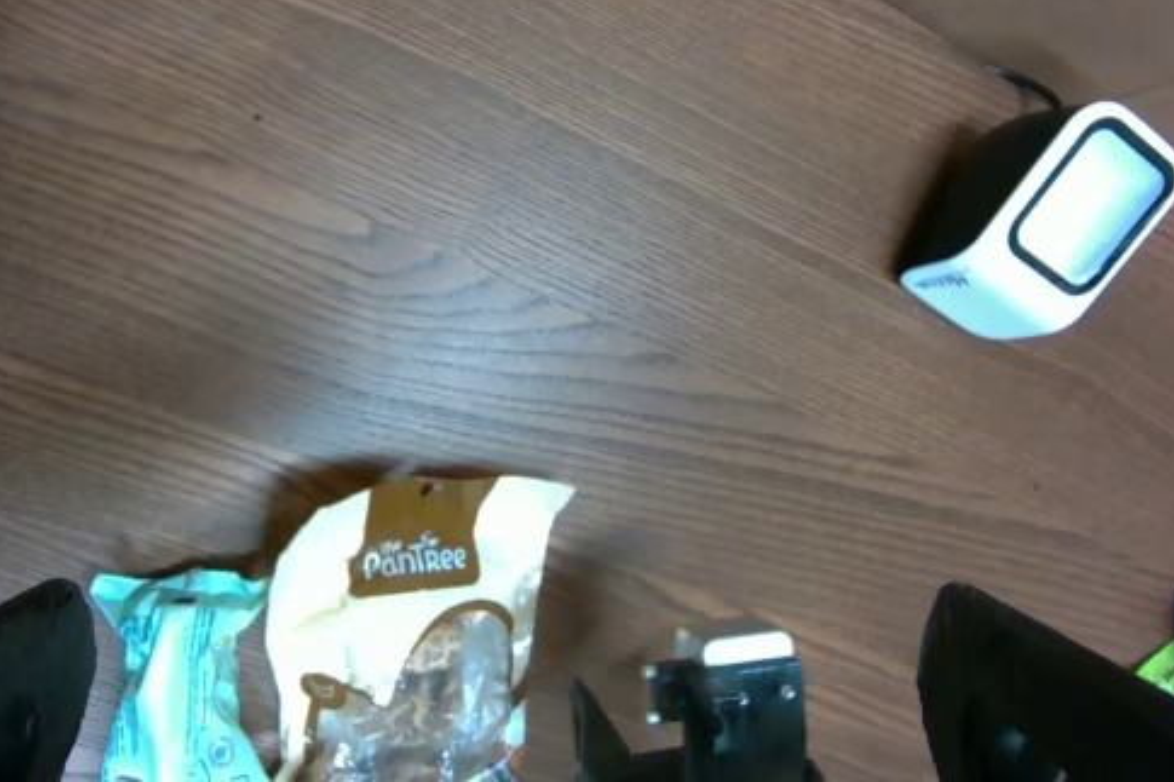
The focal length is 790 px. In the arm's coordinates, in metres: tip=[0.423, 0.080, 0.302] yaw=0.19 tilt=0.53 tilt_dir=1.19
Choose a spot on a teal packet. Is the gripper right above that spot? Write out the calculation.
Teal packet: at (182, 613)
Where the gripper would land: (305, 404)
Error right in the image: about -0.054 m
Error up in the image: about -0.087 m
Image right, in the arm's axes = (cos(yaw), sin(yaw)) = (cos(0.19), sin(0.19)) = (0.982, 0.189)
Image up, in the arm's axes = (-sin(yaw), cos(yaw)) = (-0.189, 0.982)
Move = error right * image right + error up * image up = -0.054 * (0.982, 0.189) + (-0.087) * (-0.189, 0.982) = (-0.037, -0.096) m
New position = tip + move = (0.423, 0.080) + (-0.037, -0.096) = (0.386, -0.016) m
Length of the move = sqrt((-0.037)^2 + (-0.096)^2) = 0.103 m
Lined up (within 0.02 m)? 0.103 >= 0.02, so no
